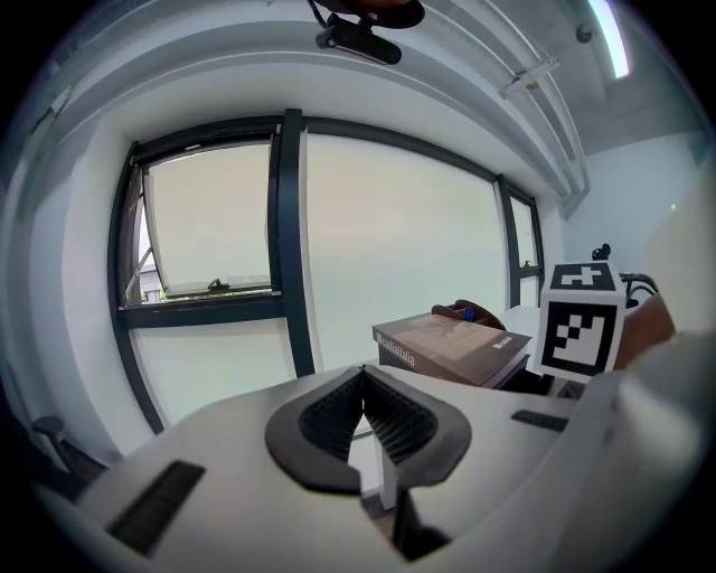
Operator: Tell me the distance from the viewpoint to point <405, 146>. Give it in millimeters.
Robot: The depth is 826 millimeters.
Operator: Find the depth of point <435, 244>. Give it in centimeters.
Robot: 92.1 centimeters.
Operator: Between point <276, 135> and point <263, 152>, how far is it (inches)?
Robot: Roughly 4.9 inches.
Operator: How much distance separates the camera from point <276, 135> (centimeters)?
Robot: The camera is 56.3 centimeters from point <276, 135>.
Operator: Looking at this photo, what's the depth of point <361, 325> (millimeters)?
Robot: That's 791 millimeters.
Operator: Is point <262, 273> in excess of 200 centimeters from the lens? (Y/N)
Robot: N
